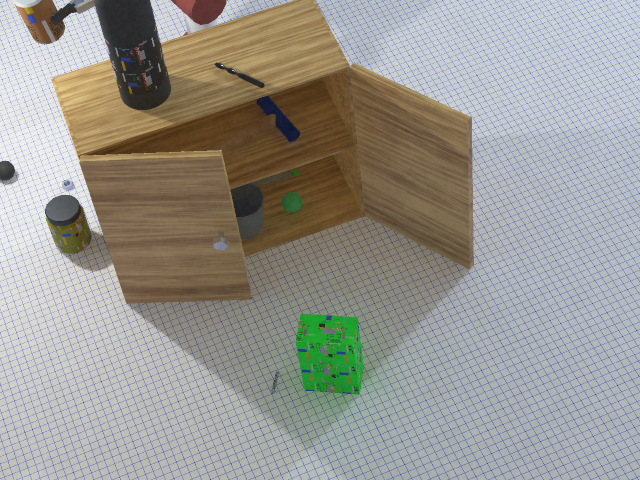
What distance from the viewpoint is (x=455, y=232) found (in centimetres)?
279.3

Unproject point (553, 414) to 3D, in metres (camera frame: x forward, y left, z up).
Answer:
(2.660, -0.405, -0.303)

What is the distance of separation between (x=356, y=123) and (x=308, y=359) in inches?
17.01

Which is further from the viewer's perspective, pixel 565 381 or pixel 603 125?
pixel 603 125

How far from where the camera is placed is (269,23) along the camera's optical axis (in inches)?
106.38

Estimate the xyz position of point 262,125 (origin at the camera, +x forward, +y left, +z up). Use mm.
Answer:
(2805, 105, 209)

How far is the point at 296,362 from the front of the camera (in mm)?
2771

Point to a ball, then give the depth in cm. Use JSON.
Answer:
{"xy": [6, 170], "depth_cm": 306.3}

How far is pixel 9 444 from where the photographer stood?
8.926 ft

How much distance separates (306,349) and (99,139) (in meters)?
0.499

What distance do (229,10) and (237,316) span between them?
2.639 feet

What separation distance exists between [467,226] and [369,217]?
25.8 centimetres

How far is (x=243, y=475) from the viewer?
2.642 m

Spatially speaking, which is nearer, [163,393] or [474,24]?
[163,393]

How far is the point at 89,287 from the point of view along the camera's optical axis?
2.913m

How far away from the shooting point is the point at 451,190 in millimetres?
2701

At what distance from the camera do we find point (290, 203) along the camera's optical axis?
2942mm

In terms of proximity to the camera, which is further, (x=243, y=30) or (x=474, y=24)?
(x=474, y=24)
